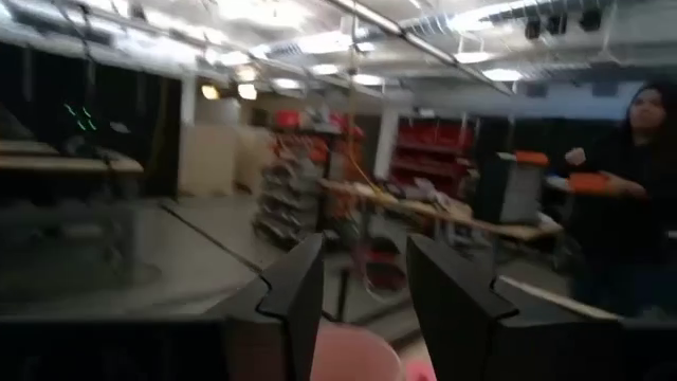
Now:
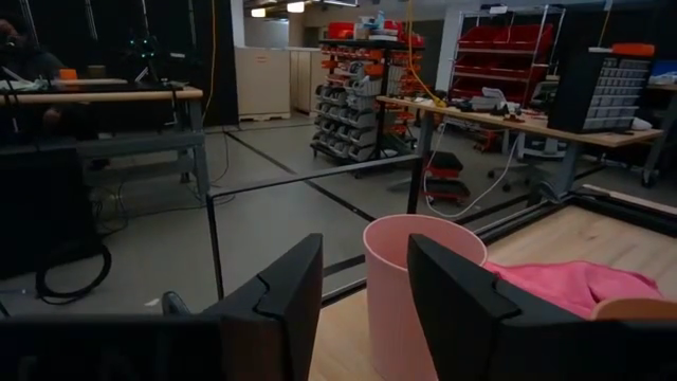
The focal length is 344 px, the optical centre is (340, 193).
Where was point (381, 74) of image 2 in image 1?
[324, 160]
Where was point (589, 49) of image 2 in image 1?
[499, 154]
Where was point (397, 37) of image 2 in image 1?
[339, 129]
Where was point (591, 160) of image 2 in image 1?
[511, 247]
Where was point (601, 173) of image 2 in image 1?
[520, 259]
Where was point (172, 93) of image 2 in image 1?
[107, 167]
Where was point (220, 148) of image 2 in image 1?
[154, 222]
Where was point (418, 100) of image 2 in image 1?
[358, 186]
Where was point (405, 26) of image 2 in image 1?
[347, 119]
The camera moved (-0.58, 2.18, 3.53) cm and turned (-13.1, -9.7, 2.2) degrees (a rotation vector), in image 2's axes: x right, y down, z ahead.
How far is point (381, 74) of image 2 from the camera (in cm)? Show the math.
Match in image 1: (324, 160)
Lens distortion: small
Without the rotation = (324, 160) rotated by (13.1, 9.7, -2.2) degrees = (380, 76)
Parallax in y = 76 - 74 = 2 px, too small to triangulate
Depth by eye ≈ 330.1 cm
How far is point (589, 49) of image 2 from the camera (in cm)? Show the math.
Match in image 1: (499, 154)
Lens distortion: small
Without the rotation = (499, 154) rotated by (13.1, 9.7, -2.2) degrees = (586, 53)
Parallax in y = 53 - 49 = 4 px, too small to triangulate
Depth by eye ≈ 166.4 cm
